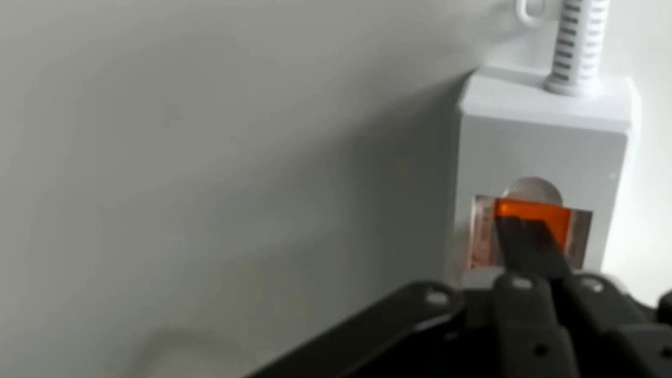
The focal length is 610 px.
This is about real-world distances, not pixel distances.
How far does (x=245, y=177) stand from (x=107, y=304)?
12.4cm

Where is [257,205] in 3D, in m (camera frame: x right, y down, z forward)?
(-0.033, 0.007, 0.265)

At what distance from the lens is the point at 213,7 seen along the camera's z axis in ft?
0.75

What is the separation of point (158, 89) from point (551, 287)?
183mm

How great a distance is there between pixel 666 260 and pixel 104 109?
9.12 inches

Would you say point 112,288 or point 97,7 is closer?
point 97,7

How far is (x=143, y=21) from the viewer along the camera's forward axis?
0.794 ft

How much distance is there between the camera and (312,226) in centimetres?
26.1

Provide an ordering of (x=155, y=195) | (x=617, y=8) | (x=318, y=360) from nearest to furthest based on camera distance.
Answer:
(x=318, y=360)
(x=617, y=8)
(x=155, y=195)

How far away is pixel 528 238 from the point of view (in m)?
0.15

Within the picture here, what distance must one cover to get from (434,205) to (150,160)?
0.12 m

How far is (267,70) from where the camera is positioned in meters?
0.23

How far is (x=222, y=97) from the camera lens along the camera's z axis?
0.25 m

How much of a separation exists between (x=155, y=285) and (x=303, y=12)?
0.16 metres

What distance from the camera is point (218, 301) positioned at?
0.30m

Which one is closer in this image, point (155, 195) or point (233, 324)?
point (155, 195)

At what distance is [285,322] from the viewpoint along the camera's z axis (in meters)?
0.29

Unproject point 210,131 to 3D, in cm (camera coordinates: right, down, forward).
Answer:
(-5.0, -2.3, 25.5)

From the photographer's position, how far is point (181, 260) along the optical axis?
29.7 centimetres

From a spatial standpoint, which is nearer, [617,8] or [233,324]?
[617,8]

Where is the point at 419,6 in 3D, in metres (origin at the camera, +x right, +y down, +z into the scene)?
(0.028, -0.061, 0.201)

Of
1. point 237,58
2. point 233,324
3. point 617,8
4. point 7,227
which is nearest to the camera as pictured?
point 617,8

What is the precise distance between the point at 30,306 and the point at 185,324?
96 millimetres
